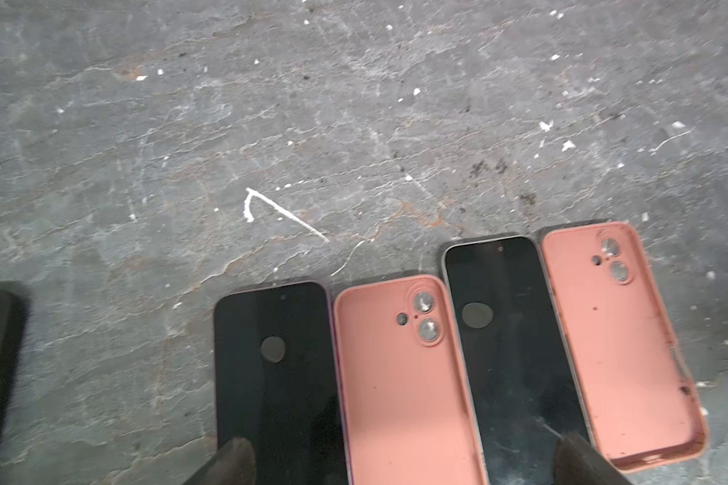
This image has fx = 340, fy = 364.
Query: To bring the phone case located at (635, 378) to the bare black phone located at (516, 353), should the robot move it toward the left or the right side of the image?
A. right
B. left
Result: B
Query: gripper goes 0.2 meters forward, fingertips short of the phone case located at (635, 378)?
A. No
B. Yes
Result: A
